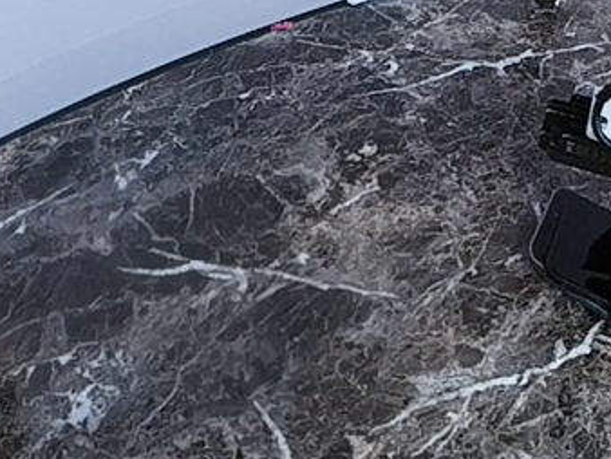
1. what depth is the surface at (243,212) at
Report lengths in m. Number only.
0.407
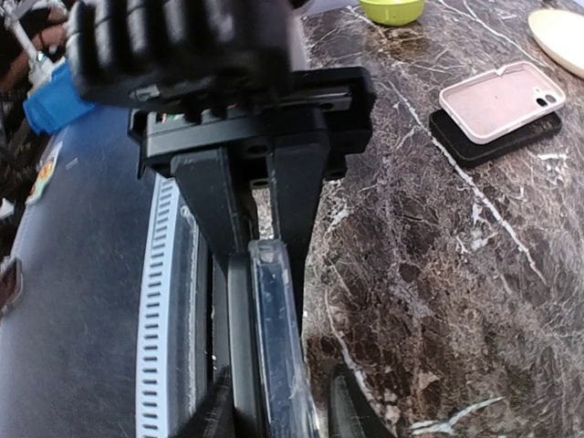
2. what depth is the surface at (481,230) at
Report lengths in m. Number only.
0.227
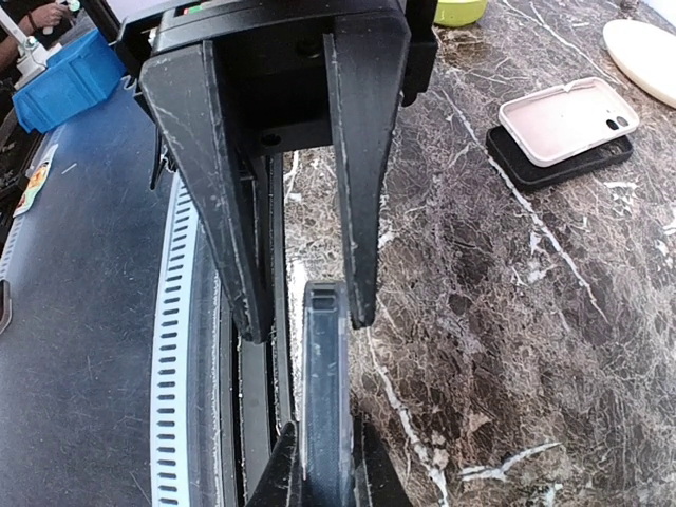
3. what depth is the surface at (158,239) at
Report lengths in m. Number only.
0.341
